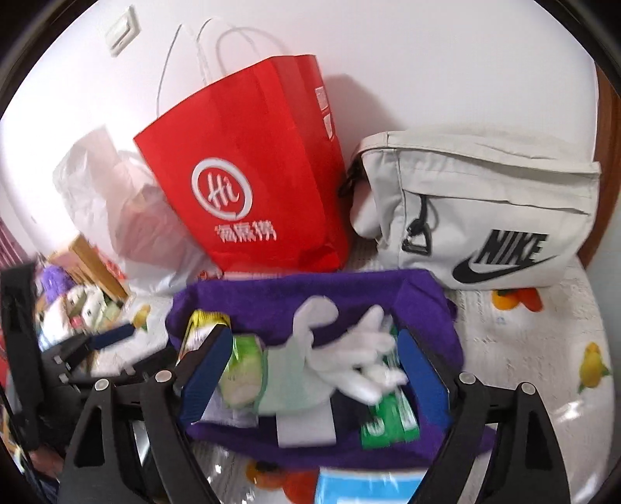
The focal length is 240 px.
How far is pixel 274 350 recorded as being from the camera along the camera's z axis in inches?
8.61

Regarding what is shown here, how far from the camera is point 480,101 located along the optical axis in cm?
20.6

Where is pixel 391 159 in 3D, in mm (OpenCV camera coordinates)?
(73, -100, 207)

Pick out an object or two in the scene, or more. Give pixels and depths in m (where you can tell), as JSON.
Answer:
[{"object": "white glove", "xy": [349, 349], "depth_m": 0.207}, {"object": "white block", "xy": [307, 423], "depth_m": 0.173}, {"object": "blue box", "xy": [365, 489]}, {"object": "green pack", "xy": [388, 419], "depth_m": 0.177}, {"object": "grey Nike bag", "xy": [485, 217], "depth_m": 0.185}, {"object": "towel", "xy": [272, 295], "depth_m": 0.309}]

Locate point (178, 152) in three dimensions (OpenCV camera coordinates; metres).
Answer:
(-0.160, -0.130, 0.223)

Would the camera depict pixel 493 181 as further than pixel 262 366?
No

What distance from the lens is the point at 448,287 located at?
0.832 feet

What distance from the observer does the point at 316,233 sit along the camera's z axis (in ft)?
0.89

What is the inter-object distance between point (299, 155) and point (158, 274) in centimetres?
31.1

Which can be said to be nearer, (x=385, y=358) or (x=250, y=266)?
(x=385, y=358)

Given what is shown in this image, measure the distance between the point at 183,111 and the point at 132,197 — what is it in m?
0.19

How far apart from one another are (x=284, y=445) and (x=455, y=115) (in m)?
0.42

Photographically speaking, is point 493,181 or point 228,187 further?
point 228,187

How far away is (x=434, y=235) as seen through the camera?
0.727 feet

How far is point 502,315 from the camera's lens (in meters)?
0.22

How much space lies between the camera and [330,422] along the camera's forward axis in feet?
0.57

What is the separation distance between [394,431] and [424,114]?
0.36m

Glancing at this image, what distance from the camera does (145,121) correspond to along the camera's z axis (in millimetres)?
305
